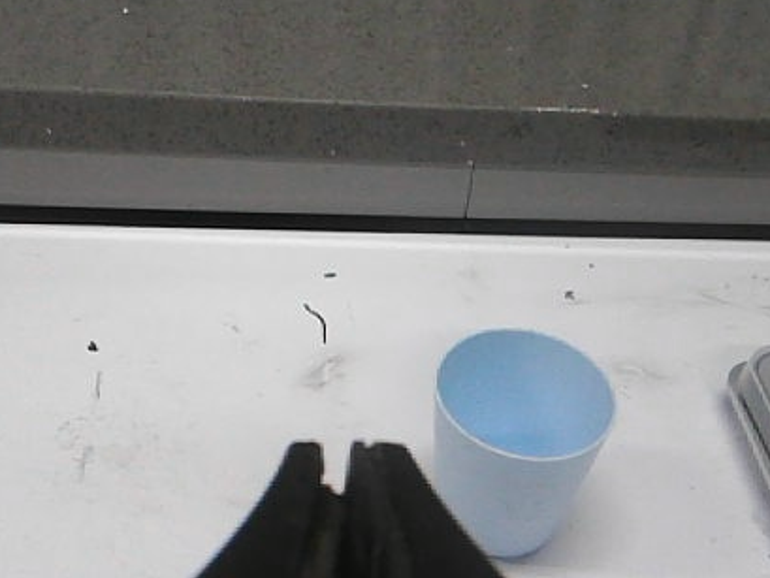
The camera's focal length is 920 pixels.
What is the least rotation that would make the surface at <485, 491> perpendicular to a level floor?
7°
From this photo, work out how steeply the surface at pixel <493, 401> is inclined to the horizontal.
82°
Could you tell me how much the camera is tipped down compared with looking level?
39°
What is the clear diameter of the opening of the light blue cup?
7.2 centimeters
